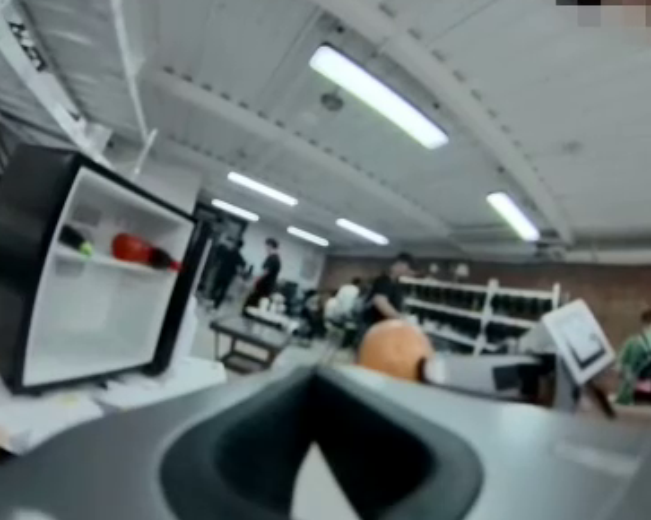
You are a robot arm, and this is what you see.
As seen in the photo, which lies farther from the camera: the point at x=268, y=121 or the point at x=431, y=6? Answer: point at x=268, y=121
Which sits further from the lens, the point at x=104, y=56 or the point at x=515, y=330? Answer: point at x=515, y=330
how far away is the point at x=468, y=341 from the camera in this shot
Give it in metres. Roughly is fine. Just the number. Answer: 3.9
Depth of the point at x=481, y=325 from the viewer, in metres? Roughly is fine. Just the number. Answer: 3.8
